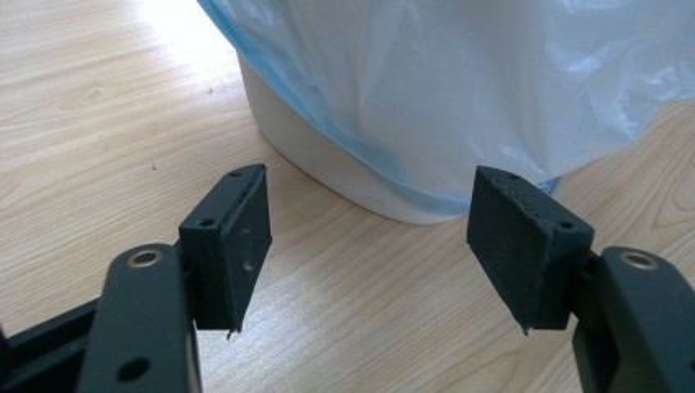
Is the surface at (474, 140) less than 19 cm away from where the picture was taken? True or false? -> True
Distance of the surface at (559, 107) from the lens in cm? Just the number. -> 9.6
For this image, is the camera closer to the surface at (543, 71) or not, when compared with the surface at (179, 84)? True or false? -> True
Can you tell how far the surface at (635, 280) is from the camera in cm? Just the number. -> 6.3
